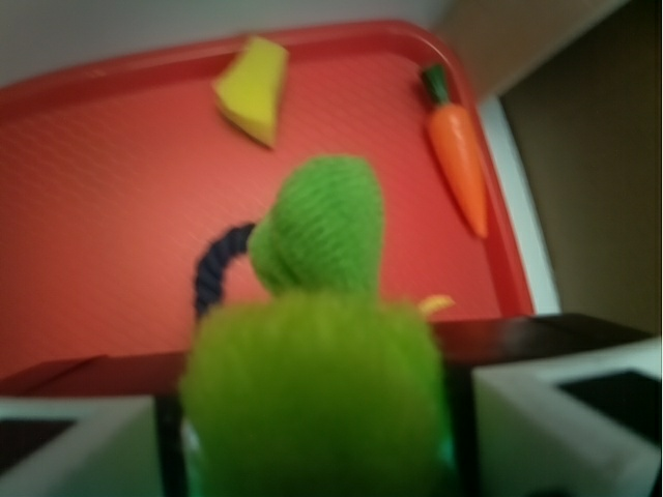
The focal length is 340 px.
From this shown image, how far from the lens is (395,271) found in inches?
9.22

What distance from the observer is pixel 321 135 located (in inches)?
9.21

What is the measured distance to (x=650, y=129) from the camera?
17.2cm

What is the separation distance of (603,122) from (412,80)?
13.0 cm

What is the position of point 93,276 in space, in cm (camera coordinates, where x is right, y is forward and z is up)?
(-13.5, 20.2, -1.4)

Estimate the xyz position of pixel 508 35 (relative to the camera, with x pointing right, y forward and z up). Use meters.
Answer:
(0.122, 0.201, 0.137)

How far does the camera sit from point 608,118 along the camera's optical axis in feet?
0.639

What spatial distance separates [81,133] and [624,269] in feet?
1.199

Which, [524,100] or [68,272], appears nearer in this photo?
[68,272]

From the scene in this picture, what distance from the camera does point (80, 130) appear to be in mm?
207

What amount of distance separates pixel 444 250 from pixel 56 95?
276 mm

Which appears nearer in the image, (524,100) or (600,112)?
(600,112)

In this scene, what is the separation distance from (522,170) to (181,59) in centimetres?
26.3

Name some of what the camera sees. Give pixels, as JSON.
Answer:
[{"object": "animal", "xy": [316, 352]}]

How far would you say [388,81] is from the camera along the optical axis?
9.70 inches

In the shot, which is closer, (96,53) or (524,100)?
(96,53)

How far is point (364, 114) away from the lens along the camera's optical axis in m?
0.241

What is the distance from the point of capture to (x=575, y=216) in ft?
0.775
